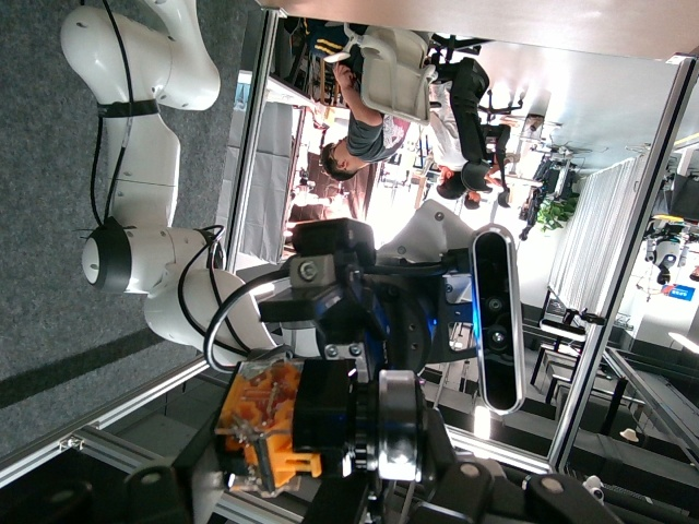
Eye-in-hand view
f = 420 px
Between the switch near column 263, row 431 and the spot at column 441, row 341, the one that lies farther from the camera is the spot at column 441, row 341.
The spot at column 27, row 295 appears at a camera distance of 86.0 centimeters.
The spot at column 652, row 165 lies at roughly 111.4 centimeters from the camera.
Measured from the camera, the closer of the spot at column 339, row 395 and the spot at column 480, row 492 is the spot at column 480, row 492.
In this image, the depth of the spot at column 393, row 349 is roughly 26.1 centimeters.
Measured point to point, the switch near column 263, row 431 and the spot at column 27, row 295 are 97.2 centimeters apart.
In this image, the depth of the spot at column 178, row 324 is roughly 52.0 centimeters.
